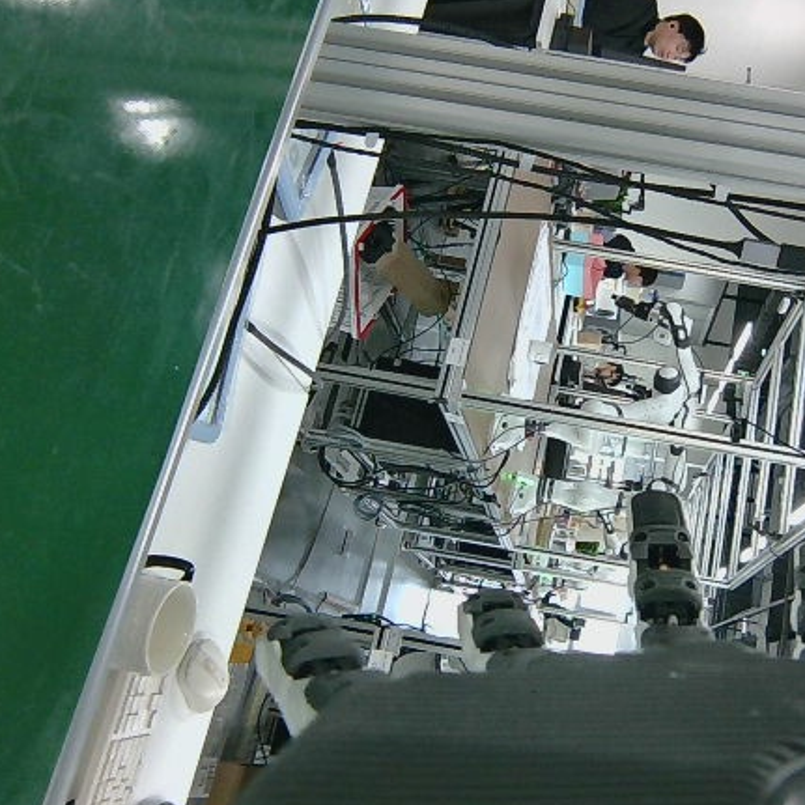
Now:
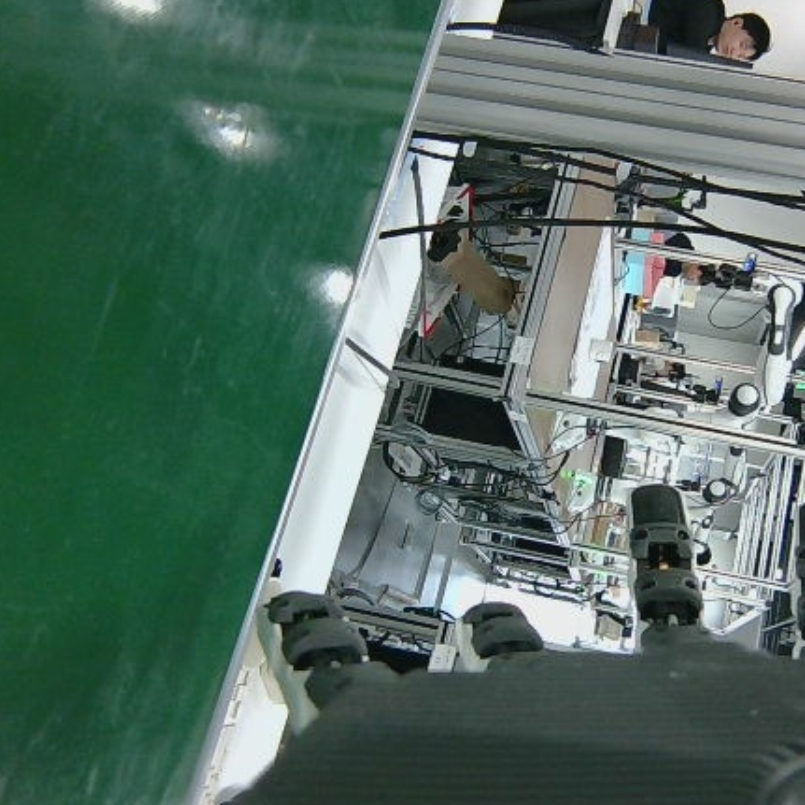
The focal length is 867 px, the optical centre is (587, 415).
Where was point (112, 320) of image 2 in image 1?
out of view
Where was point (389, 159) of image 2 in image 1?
[268, 144]
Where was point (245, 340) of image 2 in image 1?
[106, 326]
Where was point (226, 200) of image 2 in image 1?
[76, 181]
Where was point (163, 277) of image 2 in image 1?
[1, 257]
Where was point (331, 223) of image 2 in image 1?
[206, 209]
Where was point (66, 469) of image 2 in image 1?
out of view
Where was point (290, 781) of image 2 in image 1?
on the gripper
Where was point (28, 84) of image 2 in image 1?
out of view
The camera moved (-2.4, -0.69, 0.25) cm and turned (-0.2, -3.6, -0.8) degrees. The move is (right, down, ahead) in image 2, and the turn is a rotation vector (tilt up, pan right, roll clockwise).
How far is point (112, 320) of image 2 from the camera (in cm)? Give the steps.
Match in image 1: out of view, so can't triangulate
Depth ≈ 20.9 cm
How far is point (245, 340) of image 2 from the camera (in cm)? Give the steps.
Match in image 1: (106, 326)
Lens distortion: small
Corrected for the turn = (106, 326) rotated by (0.2, 3.6, 0.8) degrees = (176, 320)
Disparity in x = 176 - 245 = -69 px
Pixels from centre = 176 - 587 = -411 px
Depth = (focal length · move right - pixels from centre · move ahead) / disparity = (867 · (-2.4) - (-411) · 0.25) / (-69) = (-2080.8 - (-102.75)) / (-69) = -1978.05 / (-69) = 28.7 cm
